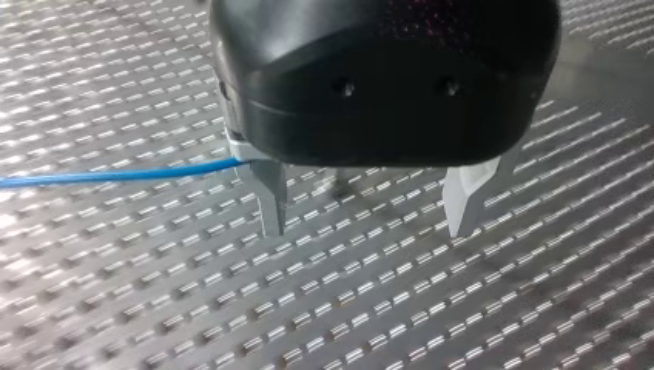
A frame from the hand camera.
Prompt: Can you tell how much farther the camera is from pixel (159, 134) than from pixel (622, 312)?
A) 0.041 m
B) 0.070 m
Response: A

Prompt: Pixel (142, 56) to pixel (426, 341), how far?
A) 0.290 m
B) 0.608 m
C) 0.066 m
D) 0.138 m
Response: A

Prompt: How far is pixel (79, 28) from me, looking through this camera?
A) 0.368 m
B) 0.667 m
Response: A

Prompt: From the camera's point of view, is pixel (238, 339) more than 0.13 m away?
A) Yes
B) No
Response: A

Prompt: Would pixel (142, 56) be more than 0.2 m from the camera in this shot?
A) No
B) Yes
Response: B

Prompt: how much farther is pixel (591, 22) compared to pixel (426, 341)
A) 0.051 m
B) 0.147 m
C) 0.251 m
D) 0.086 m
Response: C

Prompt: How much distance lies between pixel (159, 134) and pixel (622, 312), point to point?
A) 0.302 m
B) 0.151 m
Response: A

